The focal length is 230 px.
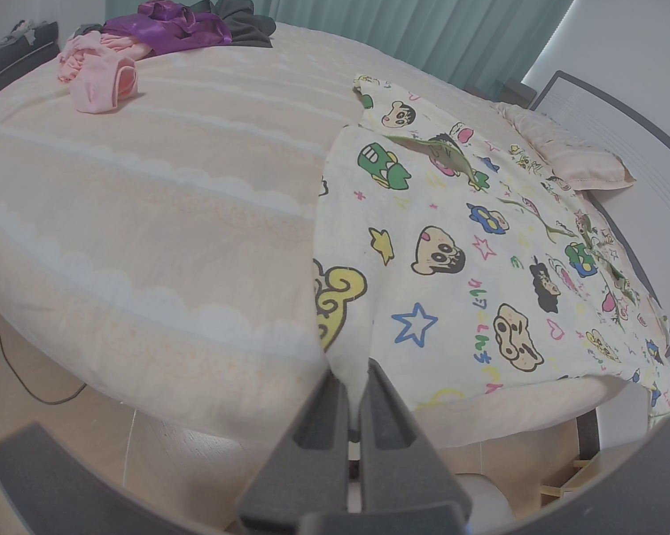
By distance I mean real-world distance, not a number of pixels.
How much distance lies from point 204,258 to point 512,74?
211.3cm

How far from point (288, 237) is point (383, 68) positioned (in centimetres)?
70.7

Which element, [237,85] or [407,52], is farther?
[407,52]

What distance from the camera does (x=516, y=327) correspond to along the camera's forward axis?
0.398 ft

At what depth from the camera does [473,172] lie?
20.3 cm

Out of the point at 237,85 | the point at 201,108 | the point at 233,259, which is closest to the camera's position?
the point at 233,259

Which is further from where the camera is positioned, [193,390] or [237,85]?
[237,85]

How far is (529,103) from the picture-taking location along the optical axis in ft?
2.983

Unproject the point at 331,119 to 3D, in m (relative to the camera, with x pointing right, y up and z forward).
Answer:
(-0.006, 0.155, 0.211)

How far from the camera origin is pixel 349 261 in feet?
0.352

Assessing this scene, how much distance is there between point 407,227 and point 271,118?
161 mm

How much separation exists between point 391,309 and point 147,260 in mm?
119

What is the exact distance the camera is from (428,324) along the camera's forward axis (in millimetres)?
107

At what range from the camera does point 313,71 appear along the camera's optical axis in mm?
305

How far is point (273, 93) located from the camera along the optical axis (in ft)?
0.714

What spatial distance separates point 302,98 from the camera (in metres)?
0.227

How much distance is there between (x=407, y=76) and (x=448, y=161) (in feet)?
2.030

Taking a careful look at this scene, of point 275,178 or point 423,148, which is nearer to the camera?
point 275,178

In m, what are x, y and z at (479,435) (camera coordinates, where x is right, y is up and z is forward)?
(0.088, -0.110, 0.112)

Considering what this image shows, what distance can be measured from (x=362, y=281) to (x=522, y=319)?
121 mm

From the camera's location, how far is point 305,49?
41.1 cm

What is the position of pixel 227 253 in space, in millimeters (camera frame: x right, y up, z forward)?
(-52, 6, 106)

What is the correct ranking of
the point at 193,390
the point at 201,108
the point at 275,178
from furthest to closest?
the point at 201,108, the point at 275,178, the point at 193,390
